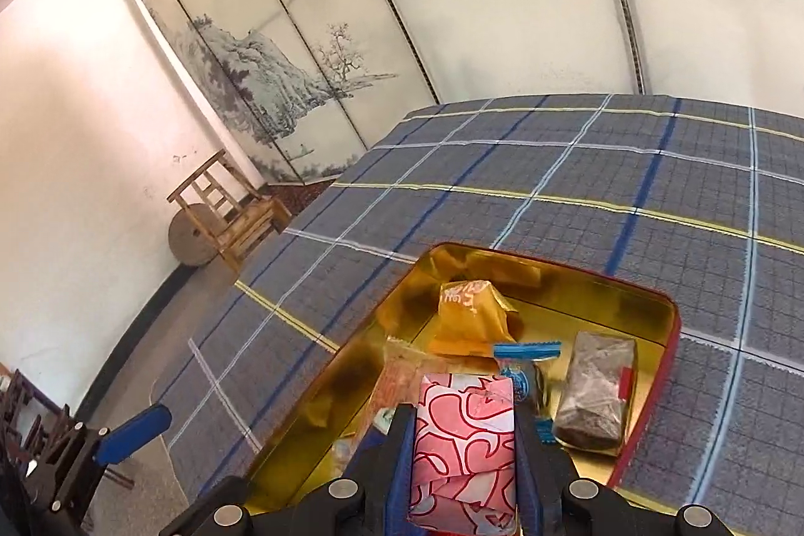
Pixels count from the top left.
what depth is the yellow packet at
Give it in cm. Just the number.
24.2
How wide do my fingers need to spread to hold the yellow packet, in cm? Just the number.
5.7
